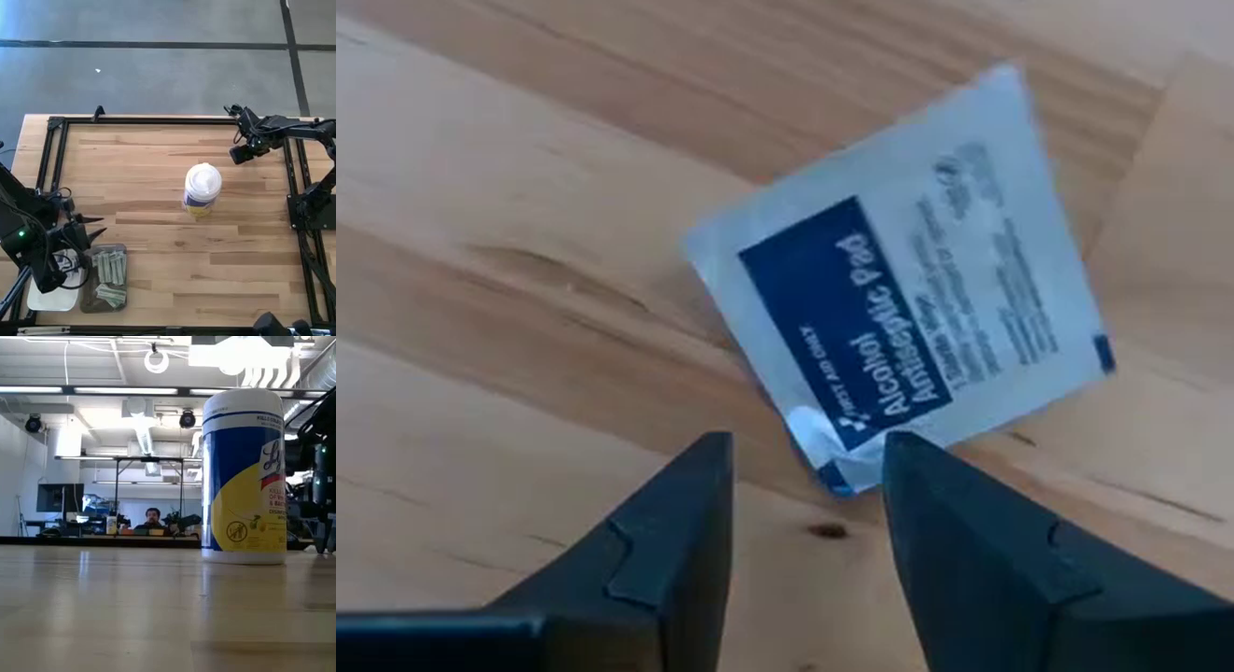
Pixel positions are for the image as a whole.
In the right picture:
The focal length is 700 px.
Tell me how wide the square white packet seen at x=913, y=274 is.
5.4 cm
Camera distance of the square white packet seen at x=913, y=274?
10.7 cm
